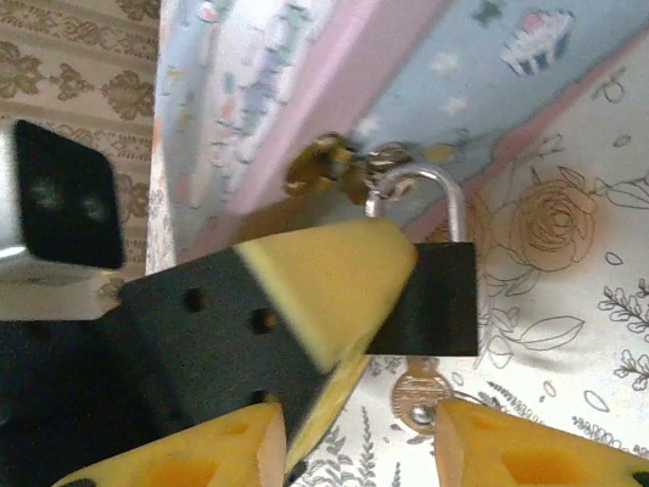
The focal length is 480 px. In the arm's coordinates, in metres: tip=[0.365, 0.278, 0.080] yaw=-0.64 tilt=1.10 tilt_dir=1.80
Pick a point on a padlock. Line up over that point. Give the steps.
Padlock: at (442, 300)
Spot straight below the gripper: (562, 394)
Gap right in the image: about -0.005 m
Gap up in the image: about 0.025 m
Image right, in the arm's axes = (cos(yaw), sin(yaw)) = (cos(-0.64), sin(-0.64)) = (0.802, -0.597)
Image up, in the arm's axes = (-sin(yaw), cos(yaw)) = (0.597, 0.802)
Move = gap right * image right + gap up * image up = -0.005 * (0.802, -0.597) + 0.025 * (0.597, 0.802) = (0.011, 0.023) m
Target = tip + move = (0.365, 0.278) + (0.011, 0.023) = (0.376, 0.301) m
Length of the move = sqrt(0.011^2 + 0.023^2) = 0.025 m
Lined up to begin with (within 0.02 m)? 0.025 >= 0.02, so no
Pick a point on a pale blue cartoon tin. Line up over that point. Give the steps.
Pale blue cartoon tin: at (326, 50)
Spot straight below the gripper: (562, 394)
Gap right in the image: about 0.005 m, ignoring height (the point only appears left of the landing spot because of the viewpoint)
Gap up in the image: about 0.076 m
Image right, in the arm's axes = (cos(yaw), sin(yaw)) = (cos(-0.64), sin(-0.64)) = (0.802, -0.597)
Image up, in the arm's axes = (-sin(yaw), cos(yaw)) = (0.597, 0.802)
Move = gap right * image right + gap up * image up = 0.005 * (0.802, -0.597) + 0.076 * (0.597, 0.802) = (0.049, 0.058) m
Target = tip + move = (0.365, 0.278) + (0.049, 0.058) = (0.414, 0.336) m
Length of the move = sqrt(0.049^2 + 0.058^2) = 0.076 m
Lined up to begin with (within 0.02 m)? 0.076 >= 0.02, so no
